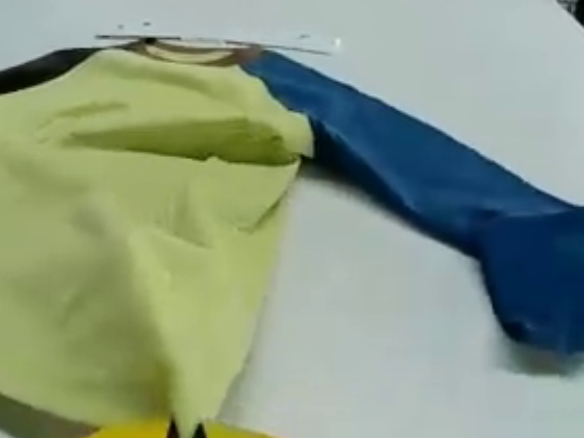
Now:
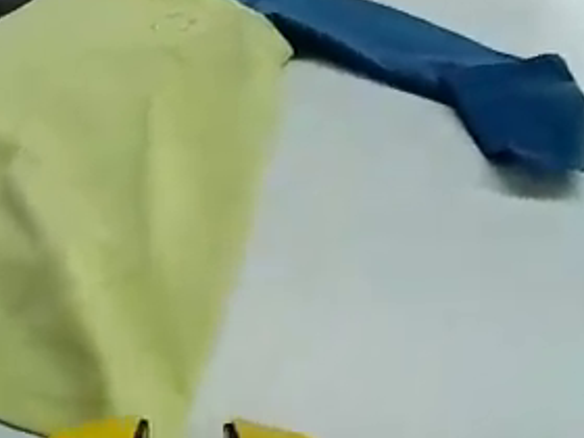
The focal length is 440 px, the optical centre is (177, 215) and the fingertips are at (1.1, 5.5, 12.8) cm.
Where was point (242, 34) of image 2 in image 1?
[280, 141]
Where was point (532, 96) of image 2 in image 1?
[565, 256]
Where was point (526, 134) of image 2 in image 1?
[548, 303]
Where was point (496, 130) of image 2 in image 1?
[517, 296]
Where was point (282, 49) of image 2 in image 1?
[316, 165]
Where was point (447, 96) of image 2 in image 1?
[474, 248]
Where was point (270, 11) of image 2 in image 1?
[312, 120]
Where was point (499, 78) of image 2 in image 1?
[534, 232]
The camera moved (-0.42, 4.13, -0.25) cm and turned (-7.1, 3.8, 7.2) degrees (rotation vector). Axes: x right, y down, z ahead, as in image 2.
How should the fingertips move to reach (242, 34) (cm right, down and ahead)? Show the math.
Match in image 1: (280, 141)
Lens distortion: too large to triangulate
Depth ≈ 26.8 cm
Right of the camera ≈ 4.3 cm
Down from the camera ≈ -11.9 cm
From the fingertips = (right, down, depth) − fingertips = (4.3, -11.9, 26.8) − (1.1, 5.5, 12.8) = (3.2, -17.4, 14.0) cm
Between the fingers? no
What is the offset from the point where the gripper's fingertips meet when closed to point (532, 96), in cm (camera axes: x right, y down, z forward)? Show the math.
Match in image 1: (565, 256)
Lens distortion: too large to triangulate
Depth ≈ 18.6 cm
Right of the camera ≈ 20.5 cm
Down from the camera ≈ -6.9 cm
From the fingertips = (right, down, depth) − fingertips = (20.5, -6.9, 18.6) − (1.1, 5.5, 12.8) = (19.4, -12.4, 5.8) cm
Between the fingers? no
